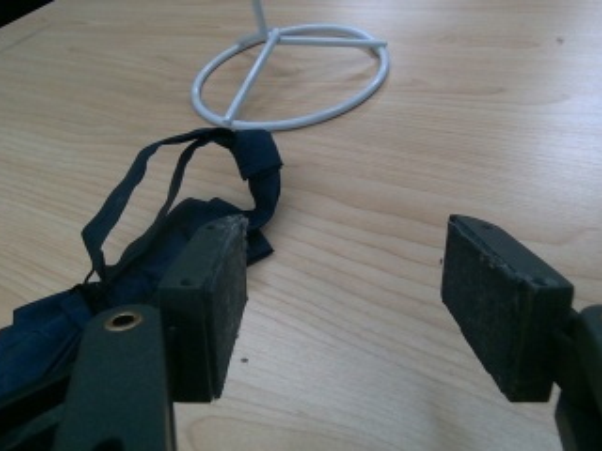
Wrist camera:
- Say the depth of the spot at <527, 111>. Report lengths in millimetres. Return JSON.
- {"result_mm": 211}
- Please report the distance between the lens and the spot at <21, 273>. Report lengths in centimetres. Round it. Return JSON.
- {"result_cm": 20}
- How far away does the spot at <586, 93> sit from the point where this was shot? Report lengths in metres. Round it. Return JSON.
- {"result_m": 0.21}
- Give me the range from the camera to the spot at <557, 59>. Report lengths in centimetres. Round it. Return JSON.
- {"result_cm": 24}
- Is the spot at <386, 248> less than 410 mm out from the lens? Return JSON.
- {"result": true}
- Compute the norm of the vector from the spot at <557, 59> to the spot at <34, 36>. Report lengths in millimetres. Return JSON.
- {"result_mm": 492}
